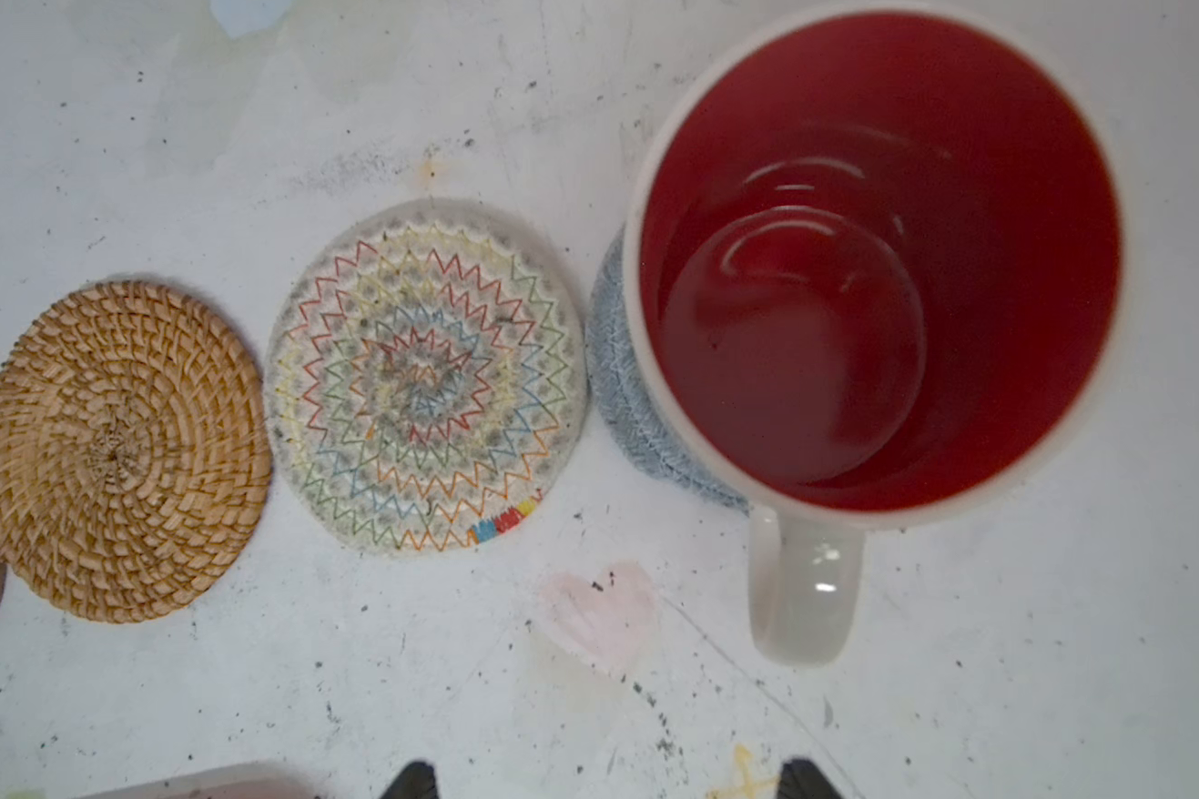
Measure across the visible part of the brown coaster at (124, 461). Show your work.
Actual span ≈ 10.6 cm
Edge pixels: (58, 605), (194, 299)
Apparent span = √((194 - 58)² + (605 - 299)²) = 335 px
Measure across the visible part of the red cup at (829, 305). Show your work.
Actual span ≈ 8.3 cm
Edge pixels: (686, 446), (1056, 83)
Apparent span = √((1056 - 686)² + (446 - 83)²) = 518 px
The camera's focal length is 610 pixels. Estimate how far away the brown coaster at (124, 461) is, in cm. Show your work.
Distance = focal length × actual span / apparent span = 610 × 10.6 / 335 = 19.3 cm
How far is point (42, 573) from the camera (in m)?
0.20
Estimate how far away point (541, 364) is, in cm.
19.1
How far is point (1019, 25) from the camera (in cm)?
18.7
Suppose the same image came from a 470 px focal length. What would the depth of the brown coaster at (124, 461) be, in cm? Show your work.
Distance = focal length × actual span / apparent span = 470 × 10.6 / 335 = 14.9 cm
